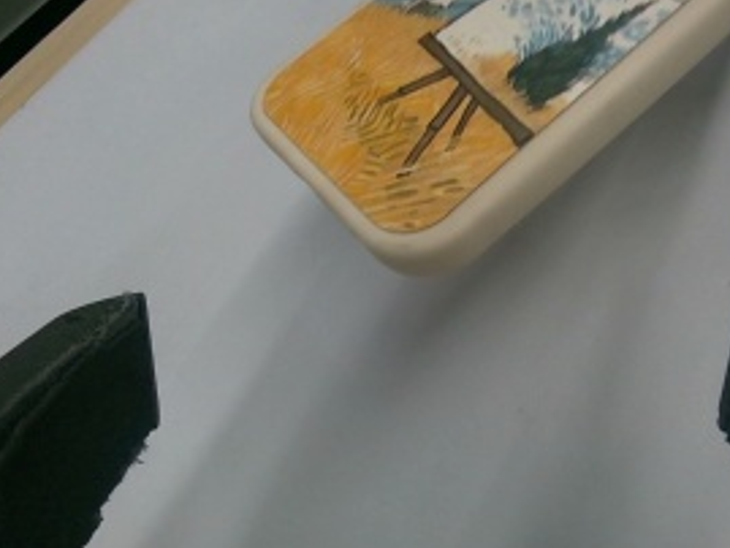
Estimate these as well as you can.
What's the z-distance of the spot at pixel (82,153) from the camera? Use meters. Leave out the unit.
0.303
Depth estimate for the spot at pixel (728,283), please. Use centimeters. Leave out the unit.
17.0
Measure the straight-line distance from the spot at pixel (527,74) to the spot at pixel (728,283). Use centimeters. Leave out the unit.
10.2
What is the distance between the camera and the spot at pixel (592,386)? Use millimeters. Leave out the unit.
166
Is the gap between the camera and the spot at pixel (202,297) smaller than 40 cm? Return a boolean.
True
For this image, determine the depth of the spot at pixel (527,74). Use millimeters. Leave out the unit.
115
